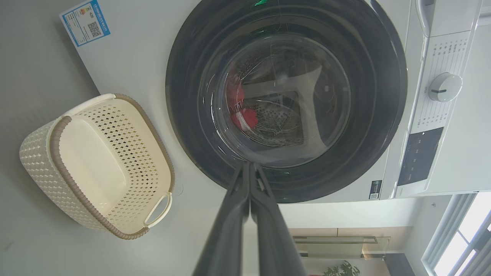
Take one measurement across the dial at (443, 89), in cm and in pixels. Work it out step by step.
Actual span ~ 4.9 cm
Edges: (440, 101), (449, 72)
Apparent span = sqrt((449 - 440)**2 + (101 - 72)**2) = 30 px
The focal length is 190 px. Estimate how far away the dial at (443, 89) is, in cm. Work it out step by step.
Distance = focal length * actual span / apparent span = 190 * 4.9 / 30 = 31.0 cm
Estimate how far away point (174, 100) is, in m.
0.36
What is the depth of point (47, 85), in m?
0.36
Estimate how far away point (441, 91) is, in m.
0.30
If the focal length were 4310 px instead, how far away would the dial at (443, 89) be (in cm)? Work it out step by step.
Distance = focal length * actual span / apparent span = 4310 * 4.9 / 30 = 704.0 cm
